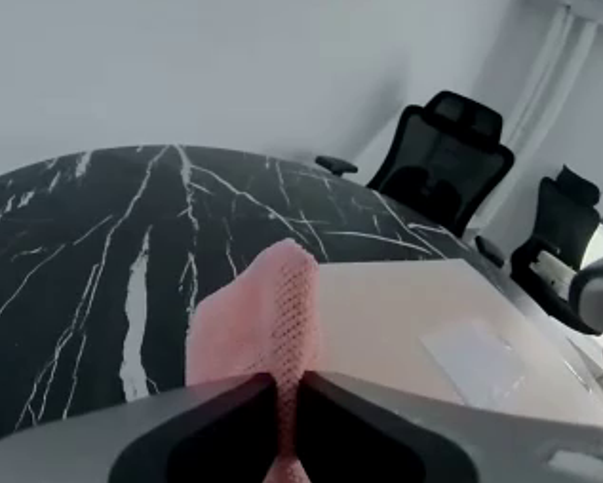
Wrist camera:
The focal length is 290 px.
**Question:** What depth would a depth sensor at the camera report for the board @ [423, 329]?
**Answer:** Maybe 17.3 centimeters.

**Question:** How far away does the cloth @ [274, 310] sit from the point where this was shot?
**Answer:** Approximately 10.7 centimeters.

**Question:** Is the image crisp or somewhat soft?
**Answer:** Somewhat soft

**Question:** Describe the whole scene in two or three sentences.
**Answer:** A gripper with dark fingers holds a piece of pink textured cloth over a dark, marble-patterned table. Beside the cloth is a pale, flat, board-like item with a small whitish, translucent piece on it. Black office chairs stand in the background near a plain light wall.

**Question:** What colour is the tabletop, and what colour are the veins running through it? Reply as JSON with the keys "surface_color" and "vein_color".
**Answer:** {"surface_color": "black", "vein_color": "white"}

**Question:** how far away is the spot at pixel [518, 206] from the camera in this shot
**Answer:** About 171.7 centimeters.

